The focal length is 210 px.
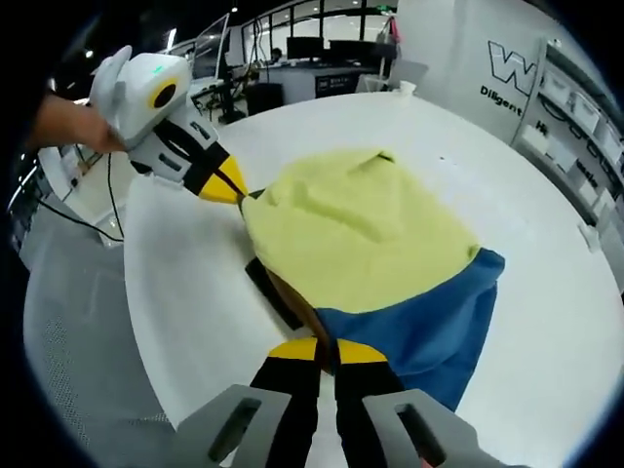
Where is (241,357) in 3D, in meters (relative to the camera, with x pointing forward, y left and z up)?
(0.155, 0.075, -0.102)

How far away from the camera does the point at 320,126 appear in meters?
0.425

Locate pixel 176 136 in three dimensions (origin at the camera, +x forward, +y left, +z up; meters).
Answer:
(0.142, 0.144, 0.106)

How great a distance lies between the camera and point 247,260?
8.47 inches

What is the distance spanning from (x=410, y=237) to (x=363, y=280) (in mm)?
77

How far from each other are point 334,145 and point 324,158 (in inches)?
6.49

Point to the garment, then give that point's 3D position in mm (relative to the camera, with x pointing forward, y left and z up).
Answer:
[361, 229], at (213, -39, 15)

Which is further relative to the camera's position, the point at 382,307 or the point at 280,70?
the point at 280,70

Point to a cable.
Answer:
(80,217)

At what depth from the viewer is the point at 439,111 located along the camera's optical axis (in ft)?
2.067

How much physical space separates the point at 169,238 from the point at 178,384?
196mm

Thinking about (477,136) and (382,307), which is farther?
(477,136)

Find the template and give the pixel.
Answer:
(271, 291)

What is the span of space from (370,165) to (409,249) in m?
0.106

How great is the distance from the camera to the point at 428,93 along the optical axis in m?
1.741

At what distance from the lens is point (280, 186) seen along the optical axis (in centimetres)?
22.1

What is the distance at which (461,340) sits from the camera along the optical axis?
0.464 ft

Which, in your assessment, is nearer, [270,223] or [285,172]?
[270,223]

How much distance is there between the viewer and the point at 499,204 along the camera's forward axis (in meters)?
0.284

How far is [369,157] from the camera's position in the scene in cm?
22.1
